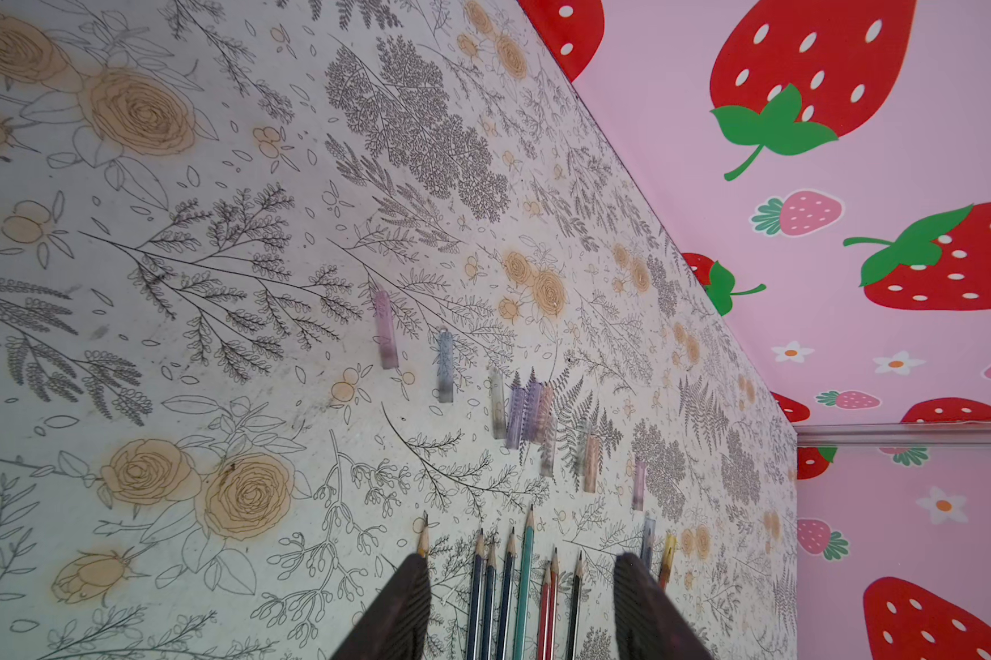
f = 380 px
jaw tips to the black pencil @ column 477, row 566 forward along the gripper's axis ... 108mm.
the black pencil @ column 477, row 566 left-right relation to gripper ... Left.
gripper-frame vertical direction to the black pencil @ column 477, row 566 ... Down.
